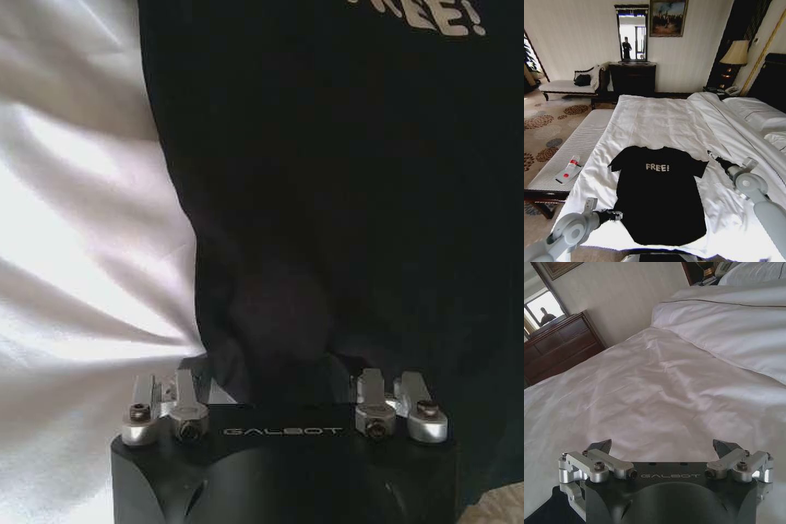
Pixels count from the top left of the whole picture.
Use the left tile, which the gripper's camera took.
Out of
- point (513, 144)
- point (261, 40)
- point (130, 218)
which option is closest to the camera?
point (130, 218)

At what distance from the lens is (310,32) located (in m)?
0.269

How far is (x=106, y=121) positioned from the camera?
19.9 cm

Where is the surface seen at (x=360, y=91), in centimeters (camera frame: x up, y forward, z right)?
(11.0, 28.2, 6.3)

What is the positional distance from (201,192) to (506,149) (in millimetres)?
251

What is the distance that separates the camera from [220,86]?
25.8 cm

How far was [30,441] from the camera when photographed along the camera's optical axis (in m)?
0.163

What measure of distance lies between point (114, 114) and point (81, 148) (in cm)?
2.8

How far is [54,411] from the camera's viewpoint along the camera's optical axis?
16.9cm

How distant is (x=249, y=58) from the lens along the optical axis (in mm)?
244

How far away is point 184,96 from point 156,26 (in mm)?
38

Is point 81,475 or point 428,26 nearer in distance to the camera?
point 81,475

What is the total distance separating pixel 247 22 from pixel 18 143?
14.9cm

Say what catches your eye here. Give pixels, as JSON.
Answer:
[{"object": "T-shirt", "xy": [374, 185]}]

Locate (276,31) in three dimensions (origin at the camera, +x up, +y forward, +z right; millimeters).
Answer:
(138, 258, 9)

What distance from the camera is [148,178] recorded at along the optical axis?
199 mm

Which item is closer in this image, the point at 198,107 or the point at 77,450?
the point at 77,450

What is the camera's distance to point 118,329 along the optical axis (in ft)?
0.611
